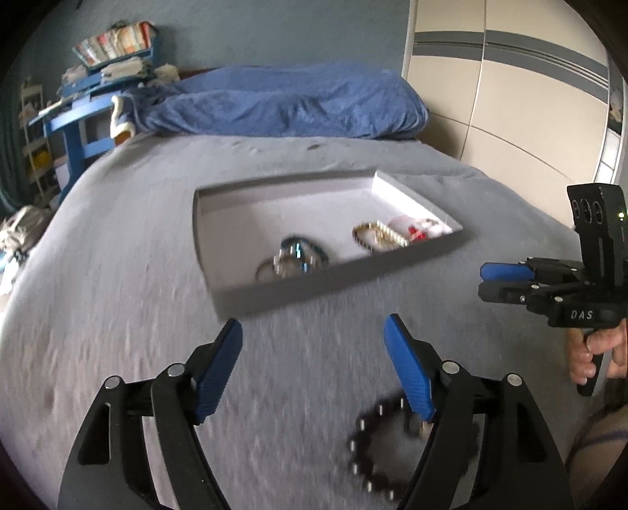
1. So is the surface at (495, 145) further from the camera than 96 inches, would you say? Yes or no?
no
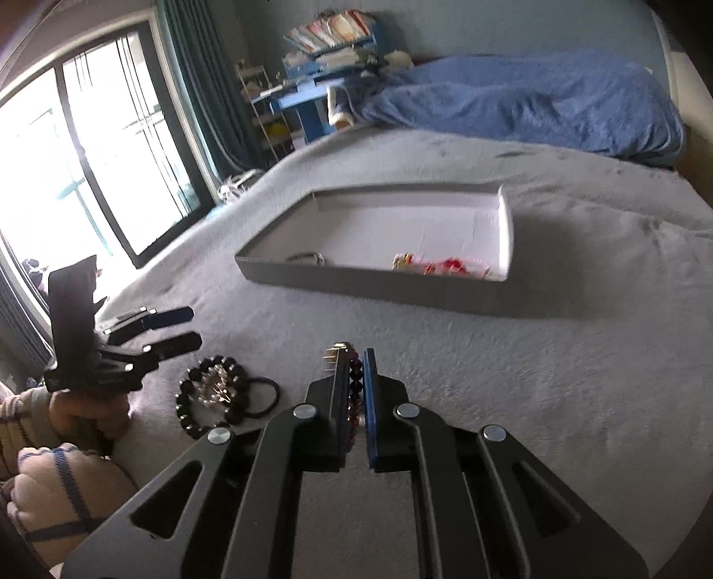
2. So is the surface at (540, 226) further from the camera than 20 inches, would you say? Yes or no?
no
